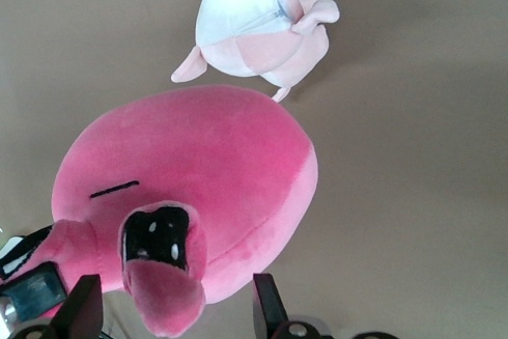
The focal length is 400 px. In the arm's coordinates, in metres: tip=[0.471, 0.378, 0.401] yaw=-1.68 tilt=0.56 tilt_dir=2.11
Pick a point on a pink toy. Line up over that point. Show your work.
Pink toy: pixel (258, 28)
Spot straight below the gripper: (176, 290)
Error right in the picture ≈ -0.048 m (as if seen from straight overhead; perspective puts the point's pixel right of the landing spot)
Error up in the picture ≈ 0.065 m
Picture right, in the arm's axes = (cos(yaw), sin(yaw)) = (cos(-1.68), sin(-1.68)) = (-0.109, -0.994)
Picture up, in the arm's axes = (-sin(yaw), cos(yaw)) = (0.994, -0.109)
Move = error right × picture right + error up × picture up = -0.048 × (-0.109, -0.994) + 0.065 × (0.994, -0.109) = (0.070, 0.041) m
Target = tip + move = (0.471, 0.378) + (0.070, 0.041) = (0.541, 0.419) m
Distance to move = √(0.070² + 0.041²) = 0.081 m
Lined up before moving (within 0.02 m)? 0.081 ≥ 0.02, so no
